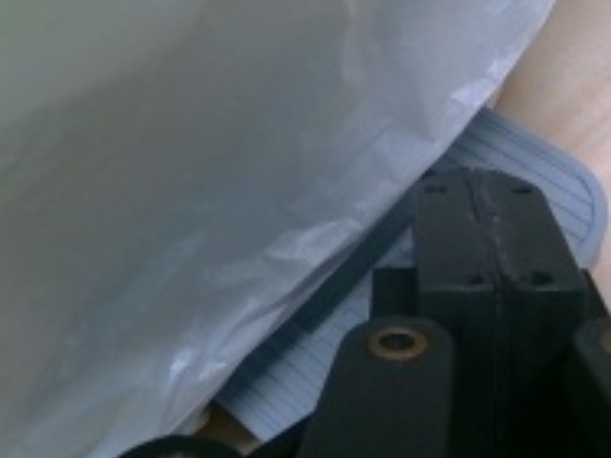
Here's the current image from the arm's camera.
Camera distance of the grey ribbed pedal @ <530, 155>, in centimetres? About 11.2 cm
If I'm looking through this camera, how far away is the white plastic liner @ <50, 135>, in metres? About 0.061 m
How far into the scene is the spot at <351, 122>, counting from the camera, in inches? About 3.6 in
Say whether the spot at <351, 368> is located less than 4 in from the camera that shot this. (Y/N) Y
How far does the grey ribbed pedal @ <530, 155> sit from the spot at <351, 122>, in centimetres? About 3.7 cm
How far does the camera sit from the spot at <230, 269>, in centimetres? About 9.0 cm
